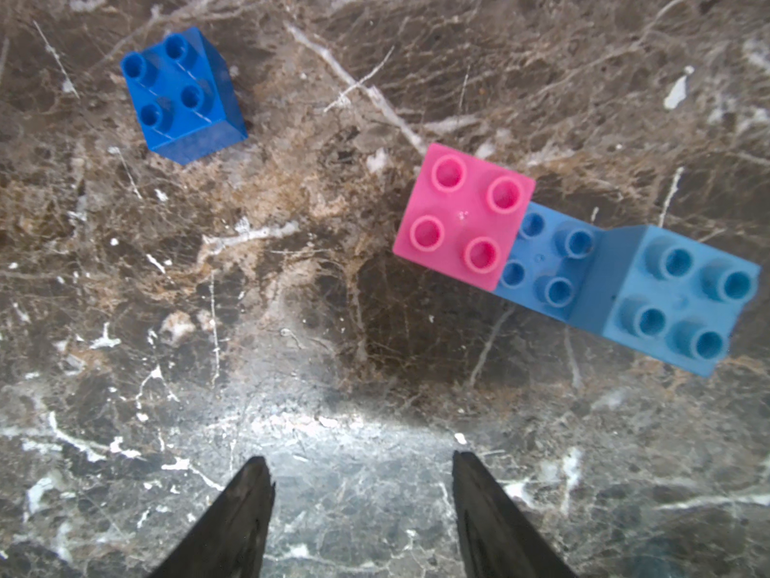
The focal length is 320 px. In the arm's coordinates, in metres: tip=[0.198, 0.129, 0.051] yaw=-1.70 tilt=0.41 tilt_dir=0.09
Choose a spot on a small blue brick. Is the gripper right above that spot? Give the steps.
Small blue brick: pixel (551, 257)
Going straight down, the gripper lands at: (373, 406)
Error right in the image ~ 0.062 m
Error up in the image ~ 0.059 m
Image right, in the arm's axes = (cos(yaw), sin(yaw)) = (cos(-1.70), sin(-1.70)) = (-0.129, -0.992)
Image up, in the arm's axes = (-sin(yaw), cos(yaw)) = (0.992, -0.129)
Move = error right * image right + error up * image up = 0.062 * (-0.129, -0.992) + 0.059 * (0.992, -0.129) = (0.051, -0.069) m
New position = tip + move = (0.198, 0.129) + (0.051, -0.069) = (0.249, 0.060) m
Length of the move = sqrt(0.051**2 + (-0.069)**2) = 0.086 m
Lined up (within 0.02 m)? 0.086 >= 0.02, so no
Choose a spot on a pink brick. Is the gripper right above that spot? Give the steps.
Pink brick: pixel (467, 203)
Going straight down, the gripper lands at: (373, 406)
Error right in the image ~ 0.029 m
Error up in the image ~ 0.073 m
Image right, in the arm's axes = (cos(yaw), sin(yaw)) = (cos(-1.70), sin(-1.70)) = (-0.129, -0.992)
Image up, in the arm's axes = (-sin(yaw), cos(yaw)) = (0.992, -0.129)
Move = error right * image right + error up * image up = 0.029 * (-0.129, -0.992) + 0.073 * (0.992, -0.129) = (0.069, -0.038) m
New position = tip + move = (0.198, 0.129) + (0.069, -0.038) = (0.267, 0.091) m
Length of the move = sqrt(0.069**2 + (-0.038)**2) = 0.079 m
Lined up (within 0.02 m)? 0.079 >= 0.02, so no
